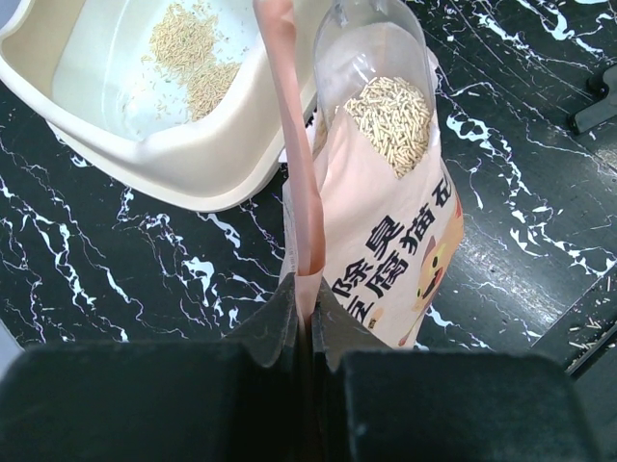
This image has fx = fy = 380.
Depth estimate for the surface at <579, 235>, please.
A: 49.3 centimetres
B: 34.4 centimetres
B
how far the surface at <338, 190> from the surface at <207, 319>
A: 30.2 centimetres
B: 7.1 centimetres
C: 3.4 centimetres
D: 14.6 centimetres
A
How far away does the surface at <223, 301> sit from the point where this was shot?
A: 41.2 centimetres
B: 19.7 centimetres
A
